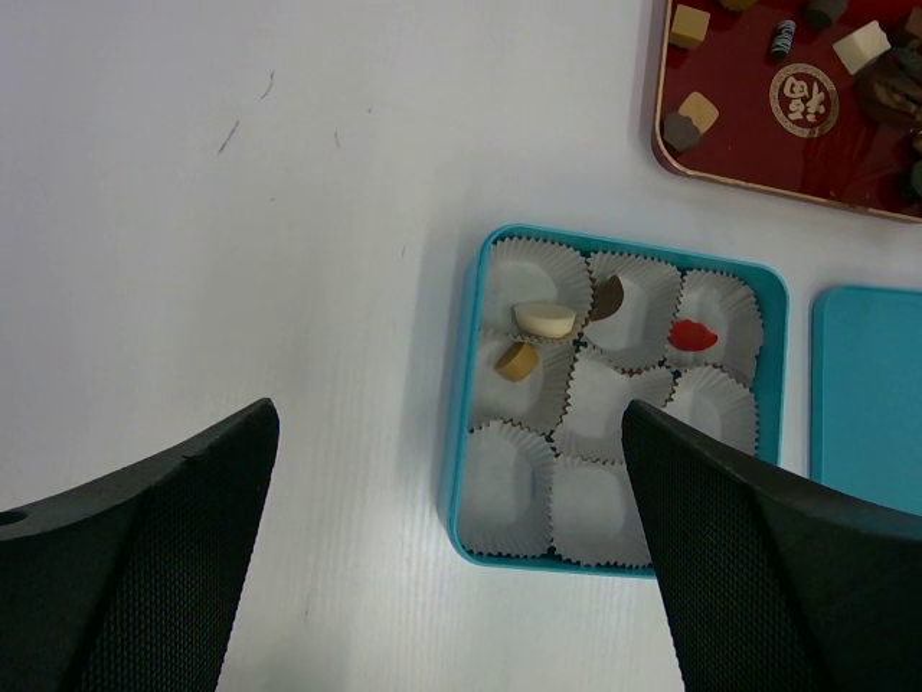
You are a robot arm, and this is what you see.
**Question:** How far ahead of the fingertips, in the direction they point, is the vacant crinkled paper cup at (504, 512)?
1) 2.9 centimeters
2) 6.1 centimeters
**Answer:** 2)

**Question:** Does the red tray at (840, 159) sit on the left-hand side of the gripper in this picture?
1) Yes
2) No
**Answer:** 2)

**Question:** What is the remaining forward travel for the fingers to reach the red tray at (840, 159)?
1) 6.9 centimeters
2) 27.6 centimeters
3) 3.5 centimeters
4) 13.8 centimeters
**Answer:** 2)

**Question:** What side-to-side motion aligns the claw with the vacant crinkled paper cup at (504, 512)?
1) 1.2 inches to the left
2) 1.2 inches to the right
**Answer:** 2)

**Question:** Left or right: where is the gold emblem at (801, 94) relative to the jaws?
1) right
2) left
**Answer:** 1)

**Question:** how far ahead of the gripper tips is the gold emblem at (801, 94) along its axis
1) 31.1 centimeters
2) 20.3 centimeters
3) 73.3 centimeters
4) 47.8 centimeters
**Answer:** 1)

